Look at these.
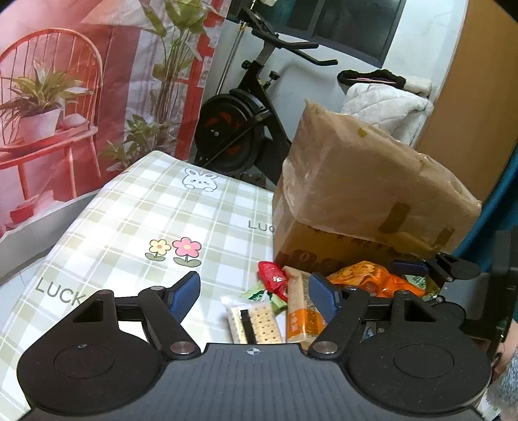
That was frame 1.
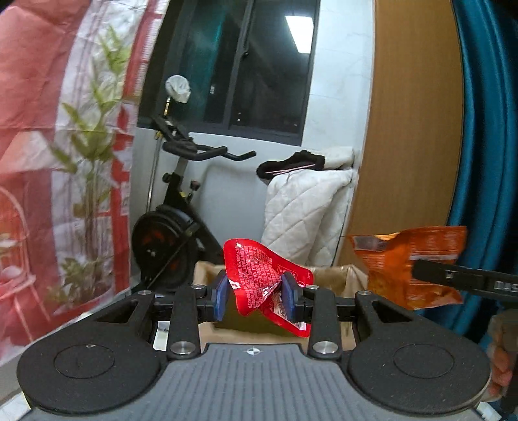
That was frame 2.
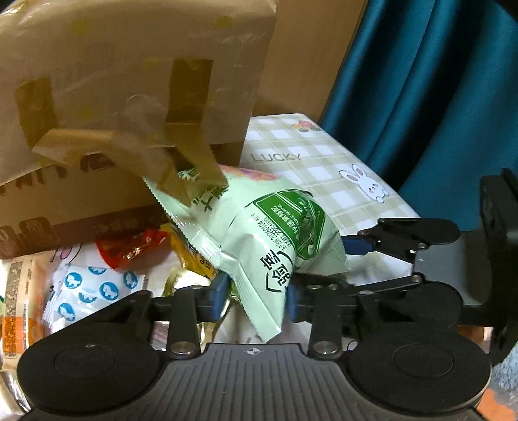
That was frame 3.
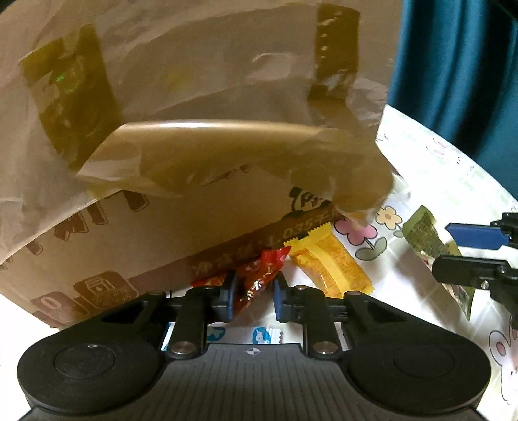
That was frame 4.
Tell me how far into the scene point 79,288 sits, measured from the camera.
110 mm
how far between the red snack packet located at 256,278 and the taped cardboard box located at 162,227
72 mm
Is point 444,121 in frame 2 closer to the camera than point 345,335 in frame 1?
nope
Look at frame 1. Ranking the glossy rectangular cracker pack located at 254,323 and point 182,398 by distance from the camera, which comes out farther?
the glossy rectangular cracker pack located at 254,323
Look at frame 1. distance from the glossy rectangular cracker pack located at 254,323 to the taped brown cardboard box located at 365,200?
192 mm
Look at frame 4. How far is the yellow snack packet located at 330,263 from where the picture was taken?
165 mm
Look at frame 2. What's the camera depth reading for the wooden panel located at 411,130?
550 mm
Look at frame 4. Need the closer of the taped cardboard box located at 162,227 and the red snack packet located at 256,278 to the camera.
the taped cardboard box
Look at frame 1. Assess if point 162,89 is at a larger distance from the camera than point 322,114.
yep
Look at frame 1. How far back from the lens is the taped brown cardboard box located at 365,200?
270 mm
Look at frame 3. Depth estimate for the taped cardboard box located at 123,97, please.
117 mm
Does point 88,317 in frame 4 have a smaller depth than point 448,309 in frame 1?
yep
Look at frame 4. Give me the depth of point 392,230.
197 mm
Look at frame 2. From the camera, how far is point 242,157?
1264 mm
